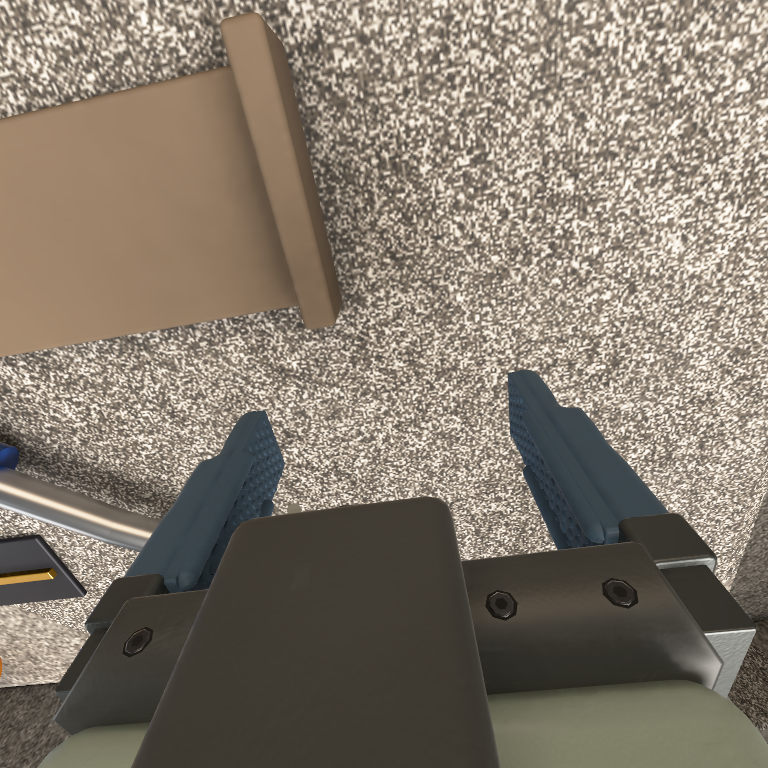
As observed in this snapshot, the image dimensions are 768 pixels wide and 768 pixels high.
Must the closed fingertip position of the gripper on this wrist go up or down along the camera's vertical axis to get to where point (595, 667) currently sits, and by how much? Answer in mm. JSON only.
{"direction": "down", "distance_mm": 23}

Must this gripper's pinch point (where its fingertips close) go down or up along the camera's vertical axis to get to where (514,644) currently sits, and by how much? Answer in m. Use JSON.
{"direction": "down", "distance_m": 0.022}

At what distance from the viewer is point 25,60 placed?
160 mm

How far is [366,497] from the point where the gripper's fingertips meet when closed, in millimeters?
131

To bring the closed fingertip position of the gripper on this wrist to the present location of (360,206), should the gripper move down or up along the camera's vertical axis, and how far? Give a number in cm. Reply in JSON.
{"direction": "up", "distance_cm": 9.9}

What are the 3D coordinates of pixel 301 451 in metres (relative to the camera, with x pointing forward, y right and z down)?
(0.253, -0.053, 0.044)

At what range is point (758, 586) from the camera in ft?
4.956

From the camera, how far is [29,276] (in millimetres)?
194

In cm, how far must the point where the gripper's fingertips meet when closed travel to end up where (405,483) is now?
12.0

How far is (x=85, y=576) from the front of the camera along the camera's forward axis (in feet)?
1.026

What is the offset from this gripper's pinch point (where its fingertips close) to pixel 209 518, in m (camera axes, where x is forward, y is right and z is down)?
(-0.052, -0.049, 0.021)

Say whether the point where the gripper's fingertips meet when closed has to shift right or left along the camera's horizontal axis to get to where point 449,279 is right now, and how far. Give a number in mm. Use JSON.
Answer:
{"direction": "right", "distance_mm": 32}

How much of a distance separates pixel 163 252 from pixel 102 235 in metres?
0.028

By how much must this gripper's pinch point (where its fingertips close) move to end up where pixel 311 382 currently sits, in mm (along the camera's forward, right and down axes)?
(72, -45, -16)

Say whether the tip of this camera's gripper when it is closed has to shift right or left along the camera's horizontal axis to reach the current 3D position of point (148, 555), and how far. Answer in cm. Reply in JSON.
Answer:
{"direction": "left", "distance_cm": 6.0}

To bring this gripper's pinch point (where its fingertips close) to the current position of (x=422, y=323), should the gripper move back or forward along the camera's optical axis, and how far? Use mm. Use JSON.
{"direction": "forward", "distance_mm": 54}

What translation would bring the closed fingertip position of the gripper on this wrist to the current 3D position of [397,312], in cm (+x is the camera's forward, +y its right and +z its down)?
(5.1, 0.5, -5.3)

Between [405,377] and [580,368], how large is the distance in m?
0.100

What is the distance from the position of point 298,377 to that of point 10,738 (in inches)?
104.29

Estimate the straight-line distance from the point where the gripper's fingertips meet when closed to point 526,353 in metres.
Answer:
0.104
